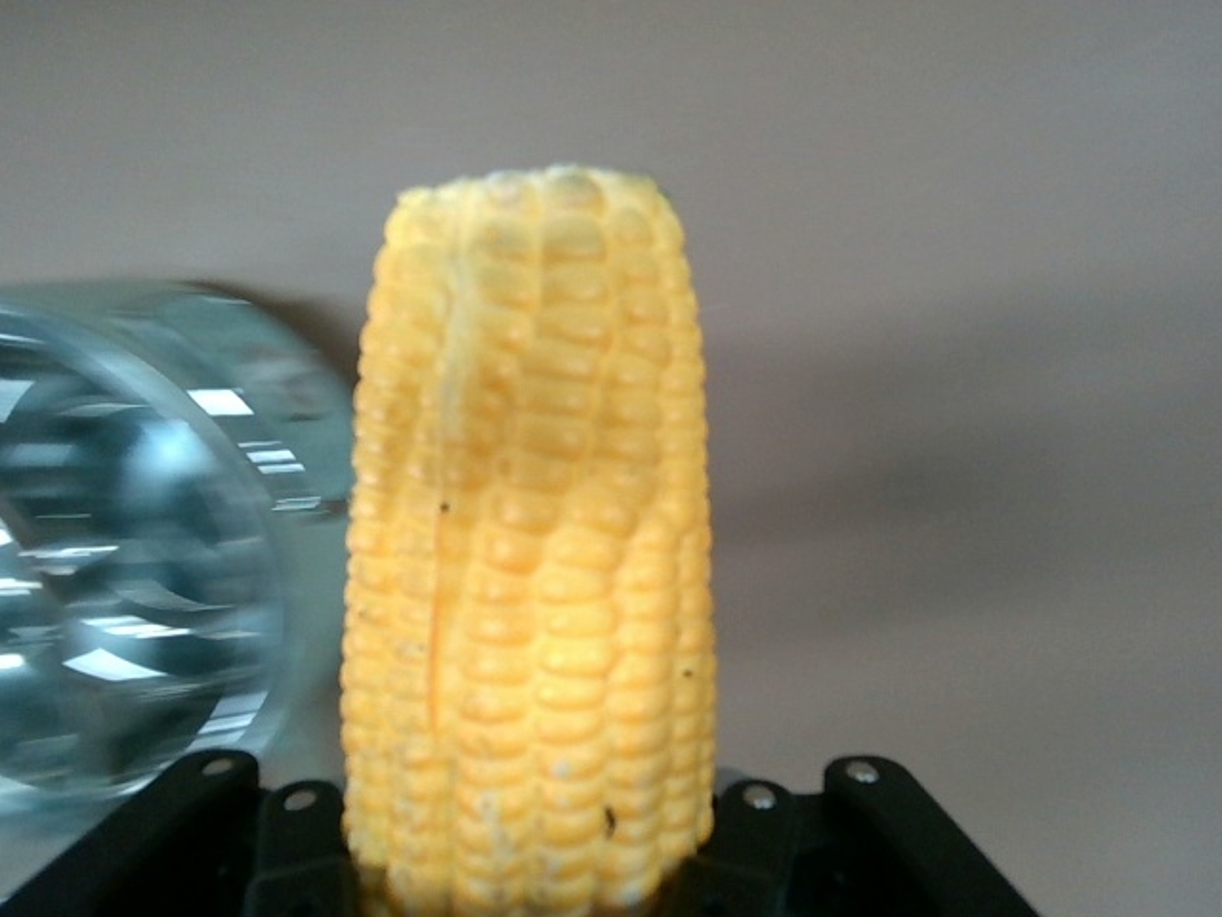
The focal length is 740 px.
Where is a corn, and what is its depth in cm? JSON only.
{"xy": [531, 663], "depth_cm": 8.3}
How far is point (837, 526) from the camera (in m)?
0.40
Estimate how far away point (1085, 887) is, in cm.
45.0
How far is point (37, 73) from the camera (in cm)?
37.3
